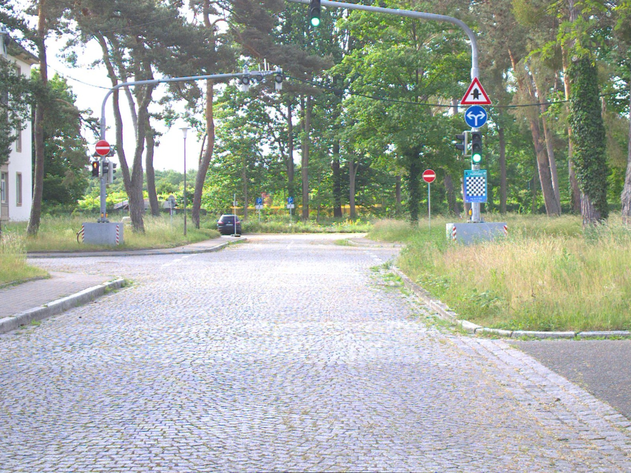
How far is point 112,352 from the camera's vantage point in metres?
14.4

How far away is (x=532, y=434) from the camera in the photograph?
9.45m

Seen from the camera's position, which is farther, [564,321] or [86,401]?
[564,321]

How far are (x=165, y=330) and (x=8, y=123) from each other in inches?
1297

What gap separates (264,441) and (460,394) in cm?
286

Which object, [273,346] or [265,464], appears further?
[273,346]

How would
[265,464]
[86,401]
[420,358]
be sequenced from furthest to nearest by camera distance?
[420,358] → [86,401] → [265,464]

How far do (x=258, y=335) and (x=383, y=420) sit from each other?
6.31 metres

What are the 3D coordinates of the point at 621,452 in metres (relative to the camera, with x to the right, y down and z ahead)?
(2.00, 1.40, 8.83)

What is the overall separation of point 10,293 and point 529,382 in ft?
43.2

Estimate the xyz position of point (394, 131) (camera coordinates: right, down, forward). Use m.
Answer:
(3.73, -4.90, 63.23)

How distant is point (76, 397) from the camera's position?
1100 centimetres

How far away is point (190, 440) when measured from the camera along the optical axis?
888 centimetres

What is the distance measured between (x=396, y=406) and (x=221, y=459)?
2.57m

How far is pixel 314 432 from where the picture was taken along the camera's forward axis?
9092mm

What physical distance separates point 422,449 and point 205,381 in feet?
11.6

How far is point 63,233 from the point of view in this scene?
59.0 metres

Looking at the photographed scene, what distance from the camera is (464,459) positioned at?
27.5 feet

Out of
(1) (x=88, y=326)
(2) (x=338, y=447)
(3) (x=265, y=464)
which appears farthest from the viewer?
(1) (x=88, y=326)

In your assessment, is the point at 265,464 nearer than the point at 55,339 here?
Yes

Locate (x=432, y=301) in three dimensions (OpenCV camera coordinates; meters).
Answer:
(2.05, 1.14, 23.82)

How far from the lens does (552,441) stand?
30.2 feet

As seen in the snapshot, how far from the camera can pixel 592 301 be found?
1824 cm
